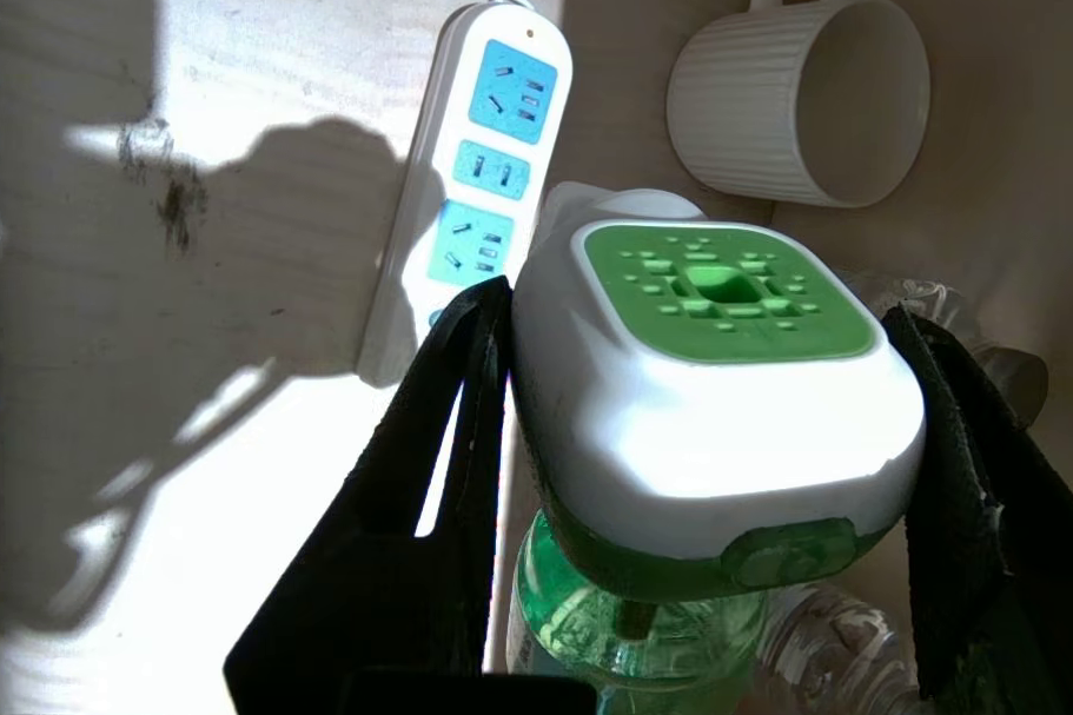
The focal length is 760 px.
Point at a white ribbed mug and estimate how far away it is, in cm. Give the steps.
Location: (762, 121)
Endpoints: (726, 191), (888, 0)
Size in the image = sqrt((888 - 726)^2 + (191 - 0)^2) = 250 px
Actual size ≈ 11.5 cm
Depth = focal length * actual size / size in the image = 760 * 11.5 / 250 = 35.0 cm
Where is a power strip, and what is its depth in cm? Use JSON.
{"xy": [501, 72], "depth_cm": 31.5}
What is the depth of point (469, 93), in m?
0.31
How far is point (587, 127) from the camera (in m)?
0.38
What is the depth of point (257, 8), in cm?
28.6
